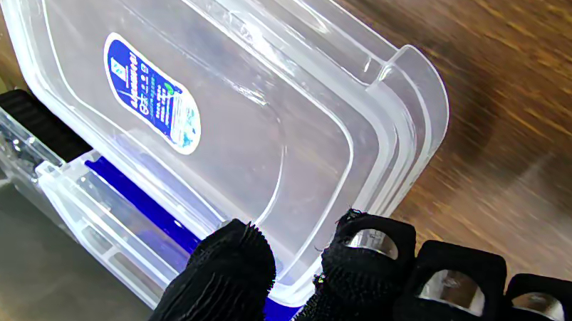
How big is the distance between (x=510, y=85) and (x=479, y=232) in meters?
0.061

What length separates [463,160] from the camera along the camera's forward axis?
0.402ft

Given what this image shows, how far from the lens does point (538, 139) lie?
102mm

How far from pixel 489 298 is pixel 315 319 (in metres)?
0.042

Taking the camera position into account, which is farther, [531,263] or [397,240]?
[531,263]

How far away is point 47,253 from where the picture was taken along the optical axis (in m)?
0.627

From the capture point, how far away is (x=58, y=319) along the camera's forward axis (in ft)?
1.874

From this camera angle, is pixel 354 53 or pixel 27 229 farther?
pixel 27 229

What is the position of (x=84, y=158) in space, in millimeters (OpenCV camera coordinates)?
(-118, 0, 244)

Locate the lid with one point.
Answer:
(199, 95)

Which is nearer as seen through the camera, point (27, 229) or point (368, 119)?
point (368, 119)

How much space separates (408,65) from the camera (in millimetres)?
115

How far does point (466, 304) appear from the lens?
82mm

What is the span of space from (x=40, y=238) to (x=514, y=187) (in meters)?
0.700

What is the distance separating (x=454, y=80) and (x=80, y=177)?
0.215 m

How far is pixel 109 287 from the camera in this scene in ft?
2.004

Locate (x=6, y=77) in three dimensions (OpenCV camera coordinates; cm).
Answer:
(-28.2, -8.2, 43.2)

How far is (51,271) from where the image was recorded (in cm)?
61.0
